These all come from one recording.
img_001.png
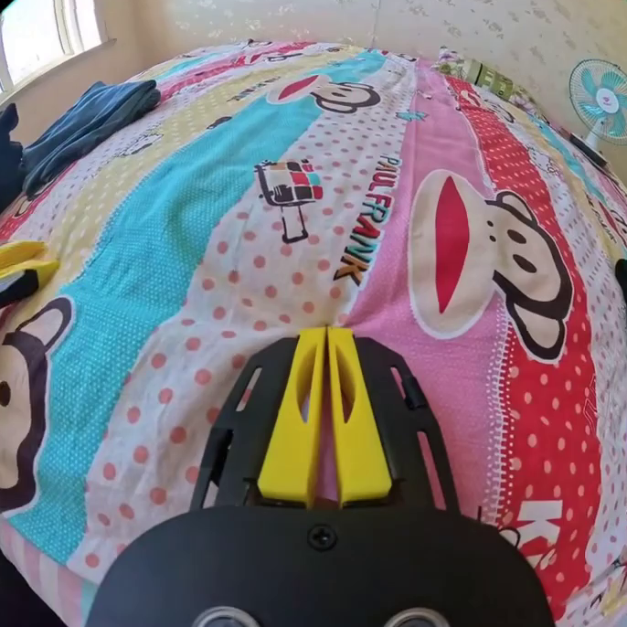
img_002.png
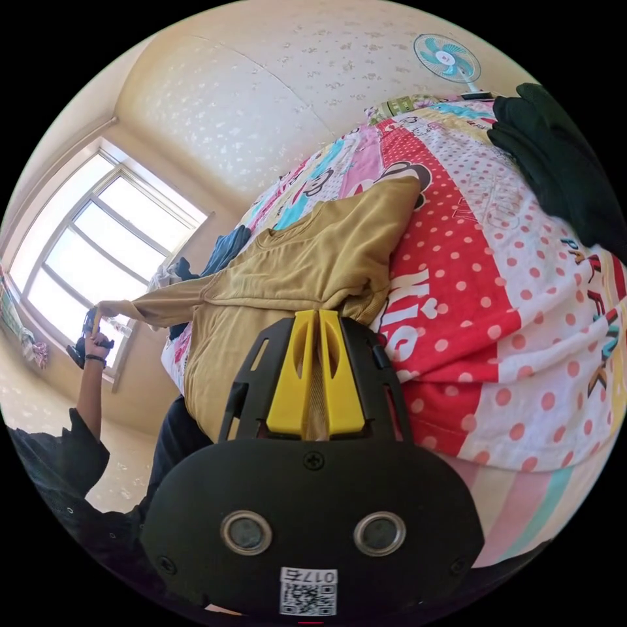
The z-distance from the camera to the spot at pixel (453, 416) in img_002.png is 61 mm.
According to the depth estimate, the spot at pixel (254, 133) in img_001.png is 240 mm from the camera.
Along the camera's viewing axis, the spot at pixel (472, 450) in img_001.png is 101 mm out.
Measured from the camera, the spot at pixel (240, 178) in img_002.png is 1299 mm away.
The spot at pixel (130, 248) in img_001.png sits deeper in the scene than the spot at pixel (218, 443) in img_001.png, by 84 mm.
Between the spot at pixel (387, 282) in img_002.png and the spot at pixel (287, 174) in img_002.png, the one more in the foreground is the spot at pixel (387, 282) in img_002.png.
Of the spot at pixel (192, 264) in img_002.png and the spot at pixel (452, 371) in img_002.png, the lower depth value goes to the spot at pixel (452, 371) in img_002.png.
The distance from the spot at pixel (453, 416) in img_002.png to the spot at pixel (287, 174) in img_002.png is 1671 mm.
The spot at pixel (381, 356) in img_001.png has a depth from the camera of 99 mm.
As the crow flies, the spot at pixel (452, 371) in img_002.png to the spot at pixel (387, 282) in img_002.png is 84 mm.
